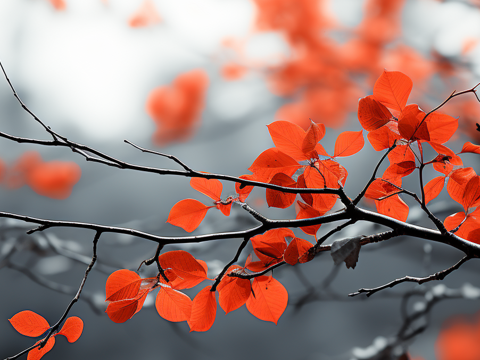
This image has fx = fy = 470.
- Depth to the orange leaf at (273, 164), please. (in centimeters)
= 49.0
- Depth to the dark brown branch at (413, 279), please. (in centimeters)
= 45.2
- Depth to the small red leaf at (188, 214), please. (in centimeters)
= 49.2
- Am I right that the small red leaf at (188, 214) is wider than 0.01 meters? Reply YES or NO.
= YES.
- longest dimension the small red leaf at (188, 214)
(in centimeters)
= 5.0
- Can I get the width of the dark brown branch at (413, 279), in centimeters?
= 0.6
